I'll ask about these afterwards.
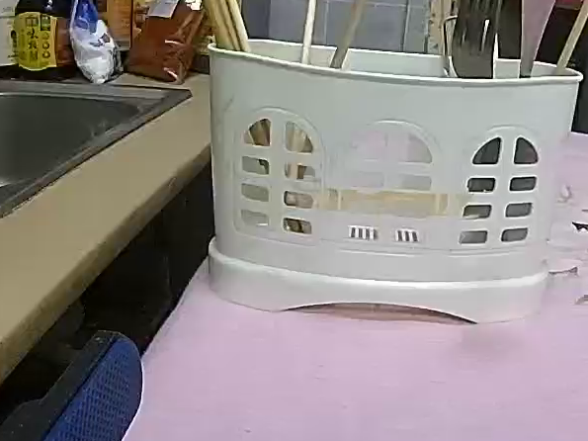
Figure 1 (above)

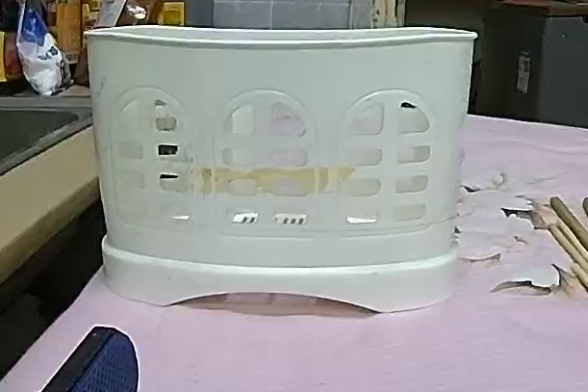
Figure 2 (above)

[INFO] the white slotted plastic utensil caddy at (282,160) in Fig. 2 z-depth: 25 cm
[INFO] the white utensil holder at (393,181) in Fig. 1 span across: 18 cm
